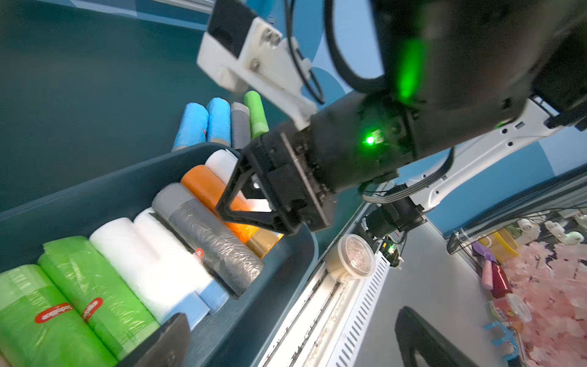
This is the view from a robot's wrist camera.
**Question:** Between the grey roll near (227, 256) and the blue roll near (219, 107), which sits closer to the robot's fingertips?
**Answer:** The grey roll.

**Question:** If the robot's other arm moved the red sticker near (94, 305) into line with this gripper, toward which side of the image would it move it?
**Answer:** Right.

**Question:** On the screen, to get to the red sticker, which vertical direction does the blue roll near (219, 107) need to take?
**Answer:** Down.

**Question:** Is the red sticker at a larger or smaller distance from the camera than the blue roll near (219, 107)? Say farther or closer.
**Answer:** Closer.

